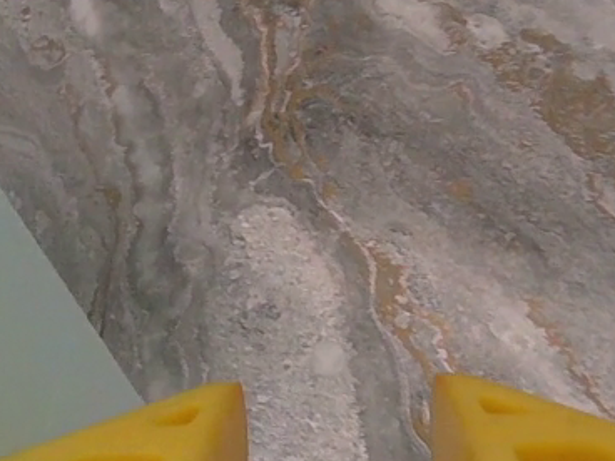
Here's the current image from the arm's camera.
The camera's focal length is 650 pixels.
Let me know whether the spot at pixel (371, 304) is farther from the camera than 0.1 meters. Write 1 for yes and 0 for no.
1
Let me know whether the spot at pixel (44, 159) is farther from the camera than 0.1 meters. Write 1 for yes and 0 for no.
1
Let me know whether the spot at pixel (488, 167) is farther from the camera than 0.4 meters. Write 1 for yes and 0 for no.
0
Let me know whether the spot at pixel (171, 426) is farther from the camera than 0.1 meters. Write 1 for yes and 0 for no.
0
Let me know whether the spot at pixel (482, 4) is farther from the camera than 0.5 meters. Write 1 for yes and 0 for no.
0
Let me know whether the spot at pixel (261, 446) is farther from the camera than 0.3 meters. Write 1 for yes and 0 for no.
0
